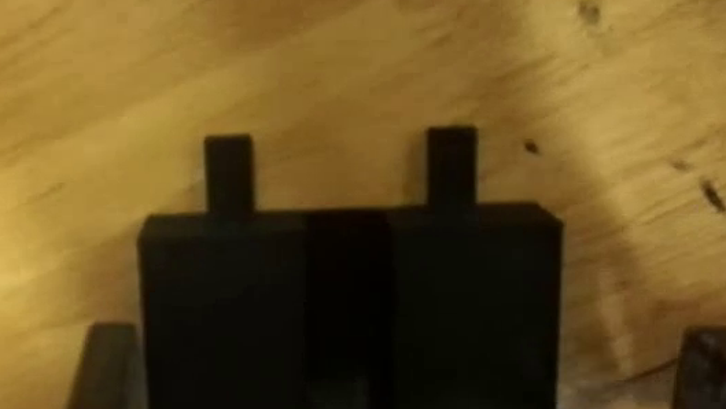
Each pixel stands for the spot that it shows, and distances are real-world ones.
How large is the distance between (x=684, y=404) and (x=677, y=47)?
0.056m

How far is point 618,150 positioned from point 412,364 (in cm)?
4.8

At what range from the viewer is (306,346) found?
0.157 m

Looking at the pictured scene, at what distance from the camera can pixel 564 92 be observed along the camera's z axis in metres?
0.165

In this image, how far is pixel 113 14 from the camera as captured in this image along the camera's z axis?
6.07 inches

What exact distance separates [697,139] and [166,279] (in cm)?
8.7

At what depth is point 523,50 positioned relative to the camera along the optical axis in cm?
16.3

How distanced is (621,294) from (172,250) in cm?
7.6

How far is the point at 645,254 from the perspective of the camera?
0.568 ft

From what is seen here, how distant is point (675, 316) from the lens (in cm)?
17.6

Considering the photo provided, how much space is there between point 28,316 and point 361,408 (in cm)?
5.8

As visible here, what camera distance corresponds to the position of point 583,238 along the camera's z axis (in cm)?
17.1

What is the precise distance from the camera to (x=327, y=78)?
161mm

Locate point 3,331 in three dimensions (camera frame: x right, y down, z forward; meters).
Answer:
(-0.061, 0.022, 0.163)

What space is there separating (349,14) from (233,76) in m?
0.020

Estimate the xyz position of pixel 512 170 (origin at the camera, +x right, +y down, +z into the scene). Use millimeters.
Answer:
(23, -5, 167)

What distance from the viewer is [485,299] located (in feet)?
0.513

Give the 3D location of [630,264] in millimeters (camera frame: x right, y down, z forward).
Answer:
(43, 10, 173)
